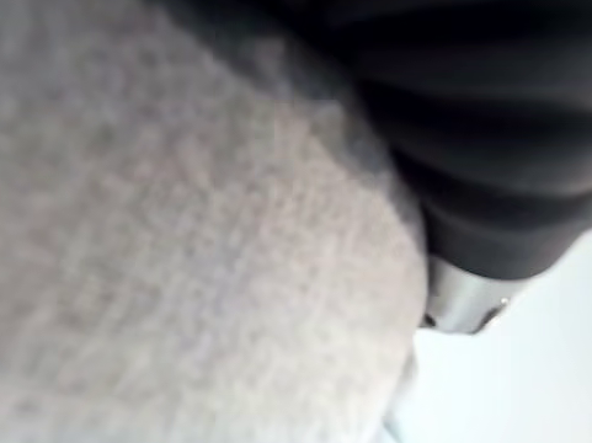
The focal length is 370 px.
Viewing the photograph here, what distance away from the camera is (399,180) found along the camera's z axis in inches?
2.75

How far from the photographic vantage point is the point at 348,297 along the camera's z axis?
0.07m

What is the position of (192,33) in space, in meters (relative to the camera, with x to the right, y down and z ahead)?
(-0.013, -0.024, 0.051)

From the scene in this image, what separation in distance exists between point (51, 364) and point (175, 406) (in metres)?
0.02

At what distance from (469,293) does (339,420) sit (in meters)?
0.04

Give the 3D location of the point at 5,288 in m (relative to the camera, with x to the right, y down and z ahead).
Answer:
(-0.032, 0.007, 0.041)

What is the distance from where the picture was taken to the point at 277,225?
6.3cm

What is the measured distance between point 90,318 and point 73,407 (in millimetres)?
10

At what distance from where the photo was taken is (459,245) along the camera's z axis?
0.07m

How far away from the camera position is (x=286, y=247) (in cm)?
6.4

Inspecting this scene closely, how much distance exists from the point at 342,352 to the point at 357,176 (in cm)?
3.4

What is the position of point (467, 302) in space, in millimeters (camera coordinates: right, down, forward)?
(41, 20, 88)

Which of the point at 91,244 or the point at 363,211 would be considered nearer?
the point at 91,244

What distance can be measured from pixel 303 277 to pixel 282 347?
0.01m

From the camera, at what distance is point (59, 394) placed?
0.138 ft

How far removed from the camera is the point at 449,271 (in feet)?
0.26

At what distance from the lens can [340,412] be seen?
0.219 feet

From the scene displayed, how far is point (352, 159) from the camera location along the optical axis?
0.07m

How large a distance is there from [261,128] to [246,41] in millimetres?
12

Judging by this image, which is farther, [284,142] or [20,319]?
[284,142]

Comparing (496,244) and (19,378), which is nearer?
(19,378)
